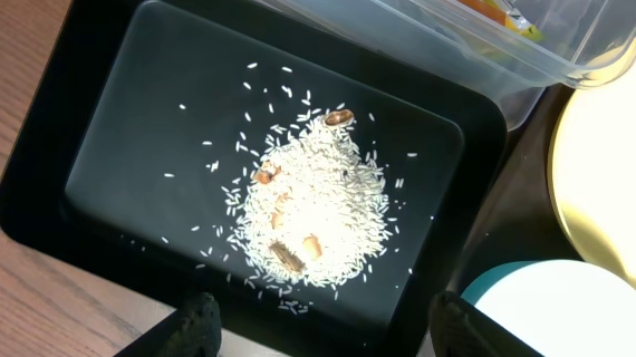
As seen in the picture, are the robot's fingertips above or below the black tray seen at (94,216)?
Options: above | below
below

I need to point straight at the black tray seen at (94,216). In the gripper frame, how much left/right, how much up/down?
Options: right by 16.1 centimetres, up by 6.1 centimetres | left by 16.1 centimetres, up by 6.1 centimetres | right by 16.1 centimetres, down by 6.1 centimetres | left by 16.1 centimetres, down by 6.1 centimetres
left by 16.1 centimetres, down by 6.1 centimetres

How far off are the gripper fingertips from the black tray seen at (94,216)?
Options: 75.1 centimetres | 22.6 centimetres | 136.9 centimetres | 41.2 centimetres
22.6 centimetres

